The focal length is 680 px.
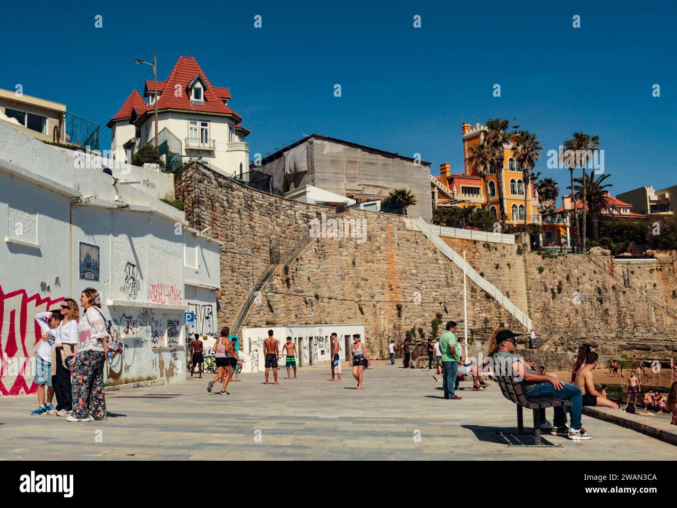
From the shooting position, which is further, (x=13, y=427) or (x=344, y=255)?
(x=344, y=255)

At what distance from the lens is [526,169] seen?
7020 cm

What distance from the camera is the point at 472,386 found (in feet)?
64.0

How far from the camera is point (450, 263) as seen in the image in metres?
50.6

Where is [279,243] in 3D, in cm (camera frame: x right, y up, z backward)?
(-355, 65, -4050)

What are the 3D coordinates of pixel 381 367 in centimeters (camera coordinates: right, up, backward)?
(225, -595, -3550)

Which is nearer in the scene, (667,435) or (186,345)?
(667,435)

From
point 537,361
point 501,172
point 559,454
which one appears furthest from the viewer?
point 501,172

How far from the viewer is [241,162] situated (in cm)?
4700

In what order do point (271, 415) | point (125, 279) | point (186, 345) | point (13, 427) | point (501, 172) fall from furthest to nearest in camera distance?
point (501, 172) > point (186, 345) > point (125, 279) > point (271, 415) > point (13, 427)

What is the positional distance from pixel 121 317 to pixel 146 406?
723 centimetres

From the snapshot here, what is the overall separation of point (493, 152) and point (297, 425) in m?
58.8

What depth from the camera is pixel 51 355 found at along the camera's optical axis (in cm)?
1073

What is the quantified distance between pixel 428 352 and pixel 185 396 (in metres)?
18.9

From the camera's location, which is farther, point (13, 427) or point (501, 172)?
point (501, 172)

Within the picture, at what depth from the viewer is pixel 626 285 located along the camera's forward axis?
62542mm

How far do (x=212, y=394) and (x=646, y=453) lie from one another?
12.0m

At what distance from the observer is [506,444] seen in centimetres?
814

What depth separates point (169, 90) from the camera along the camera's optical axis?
156 ft

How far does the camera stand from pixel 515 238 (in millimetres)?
57037

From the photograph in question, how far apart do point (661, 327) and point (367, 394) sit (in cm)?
5431

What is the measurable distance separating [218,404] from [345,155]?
4717cm
